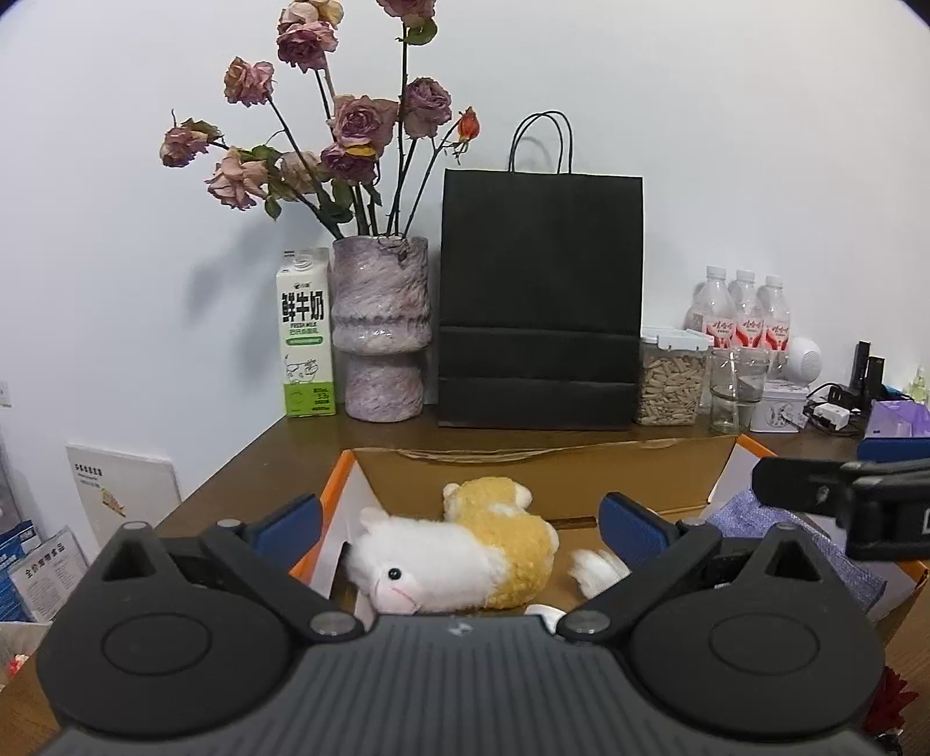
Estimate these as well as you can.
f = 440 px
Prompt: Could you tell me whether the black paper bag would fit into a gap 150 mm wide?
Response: no

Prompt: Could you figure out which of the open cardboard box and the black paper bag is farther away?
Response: the black paper bag

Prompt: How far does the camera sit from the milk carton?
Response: 561 mm

